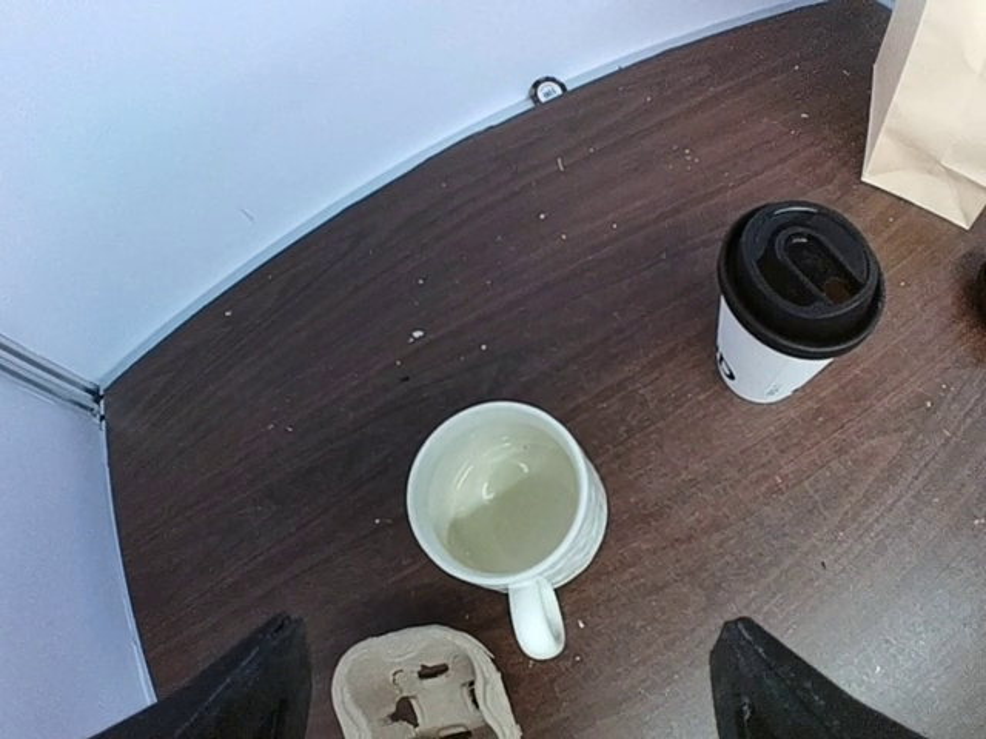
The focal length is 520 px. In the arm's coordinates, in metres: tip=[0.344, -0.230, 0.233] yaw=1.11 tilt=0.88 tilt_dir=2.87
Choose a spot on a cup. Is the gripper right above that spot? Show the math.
Cup: at (504, 491)
Going straight down, the gripper lands at: (593, 620)
Offset right in the image ≈ -0.053 m
Offset up in the image ≈ 0.081 m
Image right, in the arm's axes = (cos(yaw), sin(yaw)) = (cos(1.11), sin(1.11)) = (0.445, 0.896)
Image up, in the arm's axes = (-sin(yaw), cos(yaw)) = (-0.896, 0.445)
Move = offset right * image right + offset up * image up = -0.053 * (0.445, 0.896) + 0.081 * (-0.896, 0.445) = (-0.096, -0.011) m
Goal = tip + move = (0.344, -0.230) + (-0.096, -0.011) = (0.248, -0.241) m
Distance to move = sqrt((-0.096)^2 + (-0.011)^2) = 0.097 m
Lined up (within 0.02 m)? 0.097 >= 0.02, so no
